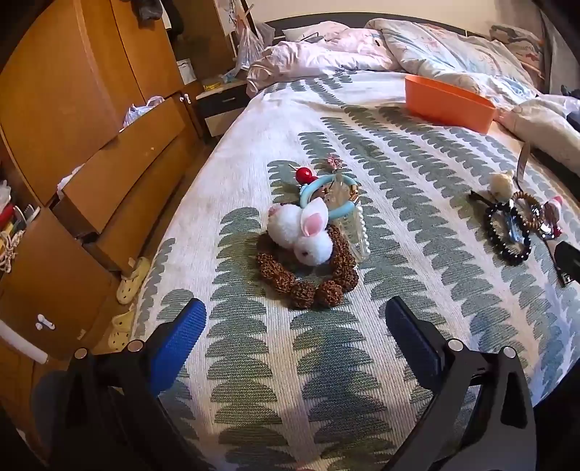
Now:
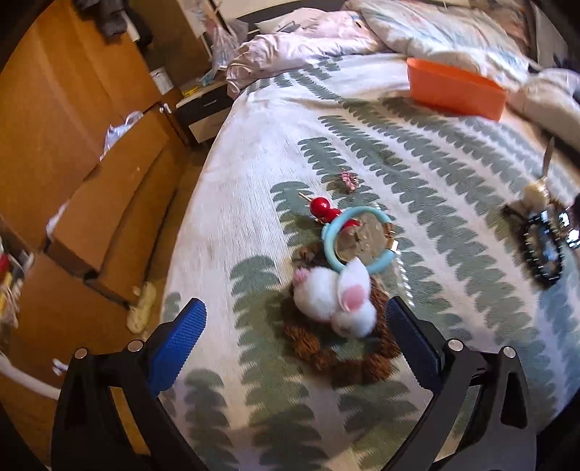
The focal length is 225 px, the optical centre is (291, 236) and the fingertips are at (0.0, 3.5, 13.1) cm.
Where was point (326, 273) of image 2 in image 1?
[295, 207]
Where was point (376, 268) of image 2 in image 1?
[337, 213]
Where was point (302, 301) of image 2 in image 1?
[272, 225]
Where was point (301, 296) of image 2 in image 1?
[272, 220]
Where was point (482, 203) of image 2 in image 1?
[449, 189]
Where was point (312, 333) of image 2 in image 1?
[279, 261]
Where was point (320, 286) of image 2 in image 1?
[288, 215]
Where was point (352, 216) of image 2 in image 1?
[327, 181]
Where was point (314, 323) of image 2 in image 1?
[281, 251]
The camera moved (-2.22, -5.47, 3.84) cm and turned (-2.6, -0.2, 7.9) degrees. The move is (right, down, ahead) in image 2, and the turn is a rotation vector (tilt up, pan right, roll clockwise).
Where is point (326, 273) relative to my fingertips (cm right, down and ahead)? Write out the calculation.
In image 1: (295, 207)
Lens distortion: small
Corrected for the turn = (295, 207) rotated by (2.6, 0.2, -7.9) degrees = (291, 196)
Shift in y = 196 − 273 = -77 px
Pixels from centre = 196 − 236 = -40 px
Depth = (focal length × move down − pixels from centre × move ahead) ÷ shift = (225 × (-5.47) − (-40) × 3.84) ÷ (-77) = (-1230.75 − (-153.6)) ÷ (-77) = -1077.15 ÷ (-77) = 14.0 cm
Right of the camera = (x − centre x) × depth ÷ focal length = (326 − 291) × 14.0 ÷ 225 = 2.2 cm
Down from the camera = (y − centre y) × depth ÷ focal length = (273 − 236) × 14.0 ÷ 225 = 2.3 cm
Offset = (right, down, depth) − fingertips = (2.2, 2.3, 14.0) − (0.0, 3.5, 13.1) = (2.2, -1.2, 0.9) cm
Between the fingers? maybe
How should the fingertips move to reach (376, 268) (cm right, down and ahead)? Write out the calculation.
In image 1: (337, 213)
Lens distortion: small
Corrected for the turn = (337, 213) rotated by (2.6, 0.2, -7.9) degrees = (334, 196)
Shift in y = 196 − 268 = -72 px
Pixels from centre = 196 − 236 = -40 px
Depth = (focal length × move down − pixels from centre × move ahead) ÷ shift = (225 × (-5.47) − (-40) × 3.84) ÷ (-72) = (-1230.75 − (-153.6)) ÷ (-72) = -1077.15 ÷ (-72) = 15.0 cm
Right of the camera ≈ 6.0 cm
Down from the camera ≈ 2.3 cm
Offset = (right, down, depth) − fingertips = (6.0, 2.3, 15.0) − (0.0, 3.5, 13.1) = (6.0, -1.2, 1.9) cm
Between the fingers? no
